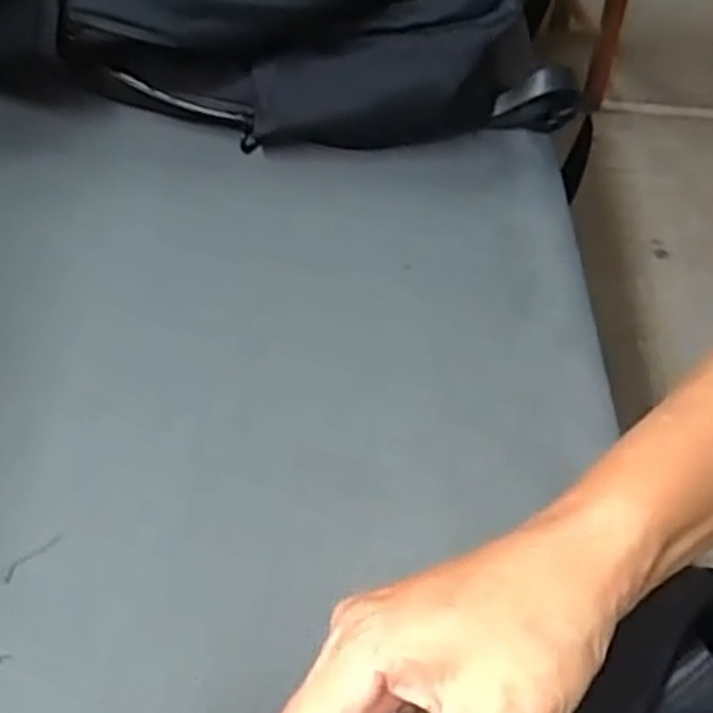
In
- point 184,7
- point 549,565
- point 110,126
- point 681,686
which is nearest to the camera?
point 549,565

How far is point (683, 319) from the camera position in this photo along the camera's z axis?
65.60 inches

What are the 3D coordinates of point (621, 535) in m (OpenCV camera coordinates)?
(0.075, 0.050, 0.258)

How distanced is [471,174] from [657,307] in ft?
3.813

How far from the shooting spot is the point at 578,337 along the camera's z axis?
568 mm

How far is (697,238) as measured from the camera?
180.4 centimetres

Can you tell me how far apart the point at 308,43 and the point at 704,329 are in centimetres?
127.6

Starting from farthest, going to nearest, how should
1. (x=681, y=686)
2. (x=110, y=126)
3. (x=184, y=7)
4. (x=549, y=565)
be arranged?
(x=110, y=126)
(x=184, y=7)
(x=681, y=686)
(x=549, y=565)

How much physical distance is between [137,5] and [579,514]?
44.4cm

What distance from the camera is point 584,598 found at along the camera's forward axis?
0.244 m

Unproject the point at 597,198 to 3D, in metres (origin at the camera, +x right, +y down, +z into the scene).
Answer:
(0.498, -0.328, 1.837)

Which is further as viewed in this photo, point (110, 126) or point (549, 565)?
point (110, 126)

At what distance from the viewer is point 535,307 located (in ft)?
1.891

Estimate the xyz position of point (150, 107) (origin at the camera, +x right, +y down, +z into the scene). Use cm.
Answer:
(-14.8, -17.9, 62.7)

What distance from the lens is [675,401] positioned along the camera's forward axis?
11.60 inches

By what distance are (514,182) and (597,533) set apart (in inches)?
16.56

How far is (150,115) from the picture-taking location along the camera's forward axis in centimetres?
63.0

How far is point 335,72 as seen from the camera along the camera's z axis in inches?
23.35

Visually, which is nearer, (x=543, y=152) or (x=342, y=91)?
(x=342, y=91)

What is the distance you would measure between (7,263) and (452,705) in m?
0.419

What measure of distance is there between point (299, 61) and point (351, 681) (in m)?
0.456

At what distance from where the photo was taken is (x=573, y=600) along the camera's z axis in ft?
0.796

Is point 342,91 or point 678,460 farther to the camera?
point 342,91
